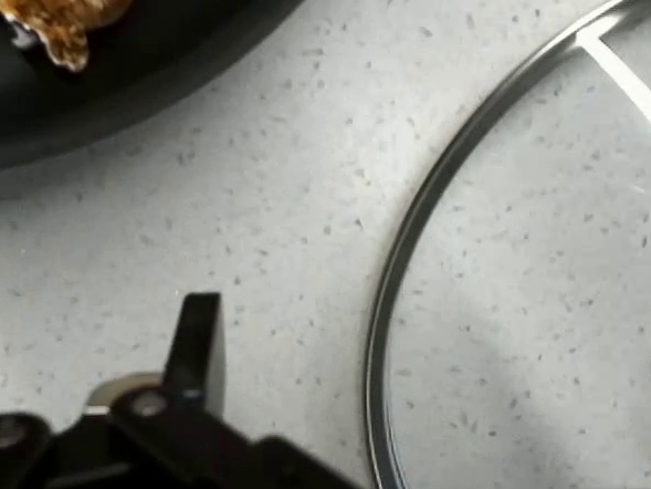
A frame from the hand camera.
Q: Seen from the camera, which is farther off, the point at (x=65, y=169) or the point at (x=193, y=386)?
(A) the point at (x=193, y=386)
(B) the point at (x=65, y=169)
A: B
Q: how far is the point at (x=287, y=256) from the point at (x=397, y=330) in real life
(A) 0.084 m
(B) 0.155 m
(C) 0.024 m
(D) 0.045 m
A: D
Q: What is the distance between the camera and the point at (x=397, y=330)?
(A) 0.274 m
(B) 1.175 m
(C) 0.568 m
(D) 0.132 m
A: A
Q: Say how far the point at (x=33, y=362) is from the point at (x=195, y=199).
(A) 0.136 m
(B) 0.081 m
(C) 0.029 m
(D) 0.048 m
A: B
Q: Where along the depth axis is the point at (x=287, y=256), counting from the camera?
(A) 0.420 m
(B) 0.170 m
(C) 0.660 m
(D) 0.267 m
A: D
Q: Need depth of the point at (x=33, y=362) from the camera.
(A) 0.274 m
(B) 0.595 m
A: A
